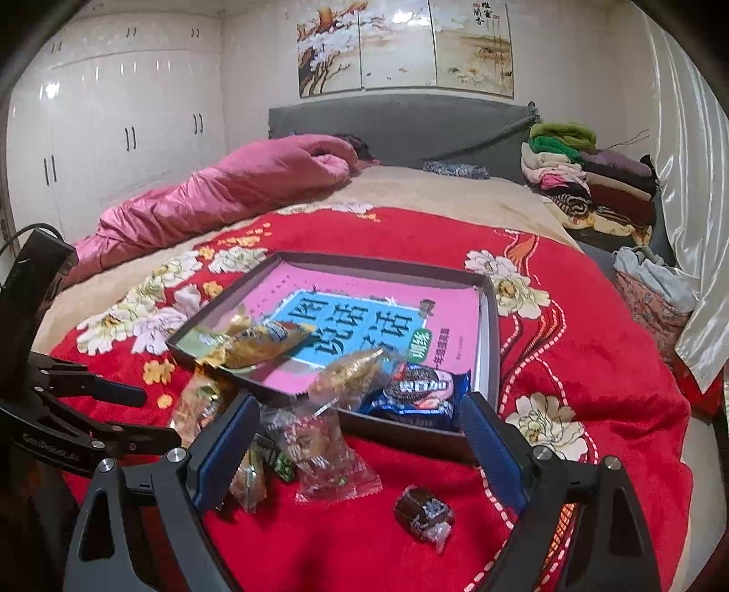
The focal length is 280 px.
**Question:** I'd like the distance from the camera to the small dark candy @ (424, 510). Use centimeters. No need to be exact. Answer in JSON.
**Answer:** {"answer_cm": 13}

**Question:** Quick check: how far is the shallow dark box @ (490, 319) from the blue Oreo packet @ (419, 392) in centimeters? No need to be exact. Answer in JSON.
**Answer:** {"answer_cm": 13}

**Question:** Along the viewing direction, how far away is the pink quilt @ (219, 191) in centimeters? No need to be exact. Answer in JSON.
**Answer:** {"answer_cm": 69}

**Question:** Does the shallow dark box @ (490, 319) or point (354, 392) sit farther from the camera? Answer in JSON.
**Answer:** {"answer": "shallow dark box @ (490, 319)"}

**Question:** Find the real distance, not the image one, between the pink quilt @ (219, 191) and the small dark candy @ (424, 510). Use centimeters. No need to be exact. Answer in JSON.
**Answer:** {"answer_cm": 86}

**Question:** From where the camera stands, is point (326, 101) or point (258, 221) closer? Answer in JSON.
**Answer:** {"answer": "point (258, 221)"}

